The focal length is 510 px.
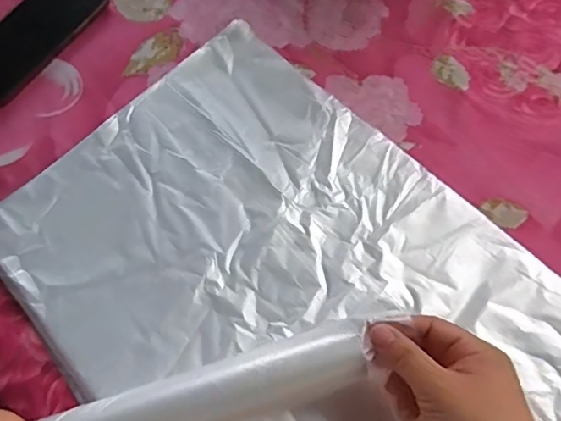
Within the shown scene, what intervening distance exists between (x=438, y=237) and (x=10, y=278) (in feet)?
1.090

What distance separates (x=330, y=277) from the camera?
40.3 cm

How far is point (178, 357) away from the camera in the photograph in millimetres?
366

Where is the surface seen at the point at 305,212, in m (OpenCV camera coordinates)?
(0.017, 0.000, 0.421)

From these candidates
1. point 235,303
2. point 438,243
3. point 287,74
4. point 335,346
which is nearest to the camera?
point 335,346

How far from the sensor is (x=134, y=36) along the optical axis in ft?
1.581

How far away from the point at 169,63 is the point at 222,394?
0.299m

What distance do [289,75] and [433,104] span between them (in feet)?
0.429

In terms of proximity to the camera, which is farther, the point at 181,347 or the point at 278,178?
the point at 278,178

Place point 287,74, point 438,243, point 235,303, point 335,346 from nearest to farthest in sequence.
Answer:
point 335,346 < point 235,303 < point 438,243 < point 287,74

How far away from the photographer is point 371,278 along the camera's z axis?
40.8 centimetres

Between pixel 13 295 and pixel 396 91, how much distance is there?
0.374m

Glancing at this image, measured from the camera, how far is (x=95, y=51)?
18.53 inches

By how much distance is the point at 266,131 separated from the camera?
44.8 centimetres

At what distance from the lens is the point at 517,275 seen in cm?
42.4

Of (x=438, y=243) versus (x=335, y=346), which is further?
(x=438, y=243)

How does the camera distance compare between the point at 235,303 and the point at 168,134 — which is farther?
the point at 168,134

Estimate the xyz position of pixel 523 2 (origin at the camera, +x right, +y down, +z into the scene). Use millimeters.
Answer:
(234, -208, 549)

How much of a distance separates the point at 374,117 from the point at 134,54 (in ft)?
0.763

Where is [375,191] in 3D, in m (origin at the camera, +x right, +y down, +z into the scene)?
(0.073, -0.017, 0.438)

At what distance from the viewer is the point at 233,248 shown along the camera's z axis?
0.402 metres

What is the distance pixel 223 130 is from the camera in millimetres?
443

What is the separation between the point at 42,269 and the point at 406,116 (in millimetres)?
338
